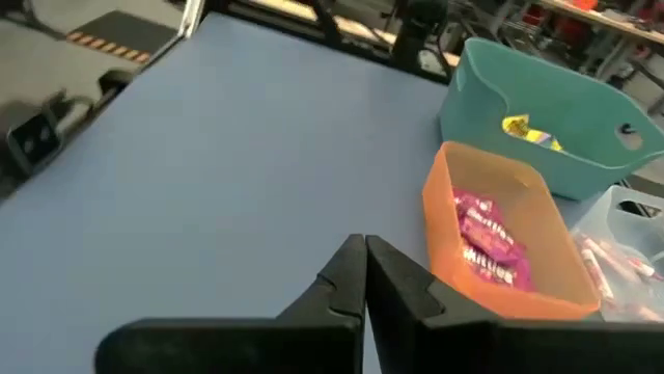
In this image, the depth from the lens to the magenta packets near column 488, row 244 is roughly 34.3 cm.
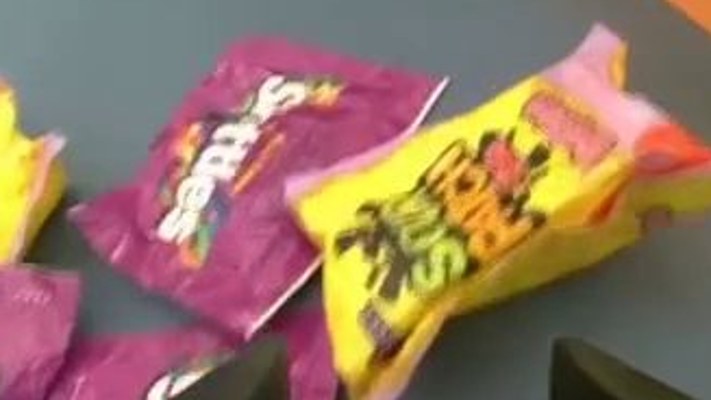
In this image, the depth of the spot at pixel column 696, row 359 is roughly 11.8 cm.
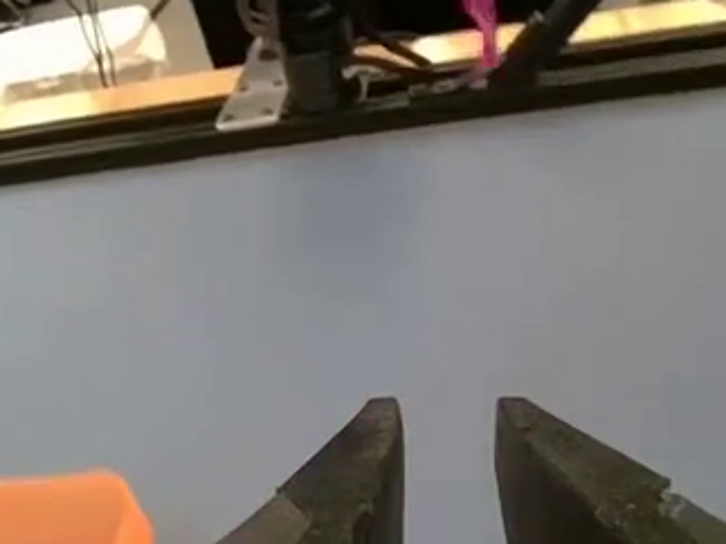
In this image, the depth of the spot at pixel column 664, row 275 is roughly 37.0 cm.
